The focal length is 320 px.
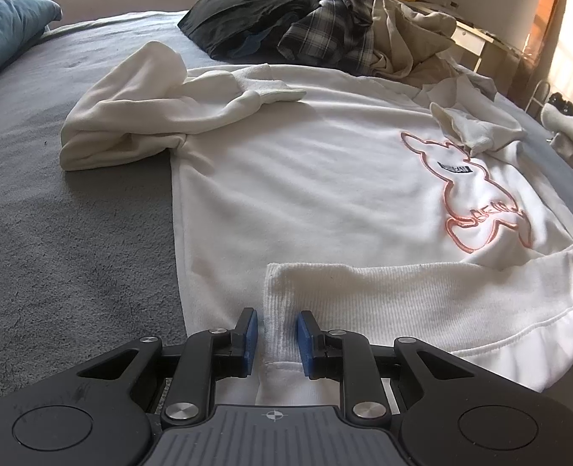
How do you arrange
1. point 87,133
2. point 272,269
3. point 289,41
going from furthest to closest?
point 289,41
point 87,133
point 272,269

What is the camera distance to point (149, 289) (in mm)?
157

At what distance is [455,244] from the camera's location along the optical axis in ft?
0.712

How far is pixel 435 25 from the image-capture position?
1.245 feet

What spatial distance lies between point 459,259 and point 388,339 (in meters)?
0.094

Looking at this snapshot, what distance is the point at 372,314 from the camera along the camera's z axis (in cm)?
16.5

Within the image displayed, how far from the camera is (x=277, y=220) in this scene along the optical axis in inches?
7.92

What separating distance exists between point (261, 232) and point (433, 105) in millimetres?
311

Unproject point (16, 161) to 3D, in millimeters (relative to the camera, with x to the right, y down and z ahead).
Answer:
(-244, -68, 206)

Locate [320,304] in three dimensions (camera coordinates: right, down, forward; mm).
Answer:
(19, 38, 167)

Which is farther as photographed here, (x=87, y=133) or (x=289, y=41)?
(x=289, y=41)

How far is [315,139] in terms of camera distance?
27.4 centimetres

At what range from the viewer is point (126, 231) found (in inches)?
7.08

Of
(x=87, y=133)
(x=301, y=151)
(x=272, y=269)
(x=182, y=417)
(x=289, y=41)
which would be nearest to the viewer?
(x=182, y=417)

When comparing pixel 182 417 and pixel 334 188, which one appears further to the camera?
pixel 334 188

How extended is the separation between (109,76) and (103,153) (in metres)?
0.086

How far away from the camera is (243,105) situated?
0.875 ft

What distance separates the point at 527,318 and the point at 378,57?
40.6 cm

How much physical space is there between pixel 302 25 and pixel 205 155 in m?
0.285

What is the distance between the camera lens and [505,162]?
337 mm

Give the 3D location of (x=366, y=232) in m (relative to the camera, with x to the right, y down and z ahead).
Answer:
(0.054, 0.000, 0.208)

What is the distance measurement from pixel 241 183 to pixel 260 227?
42mm

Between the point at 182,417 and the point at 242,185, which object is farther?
the point at 242,185
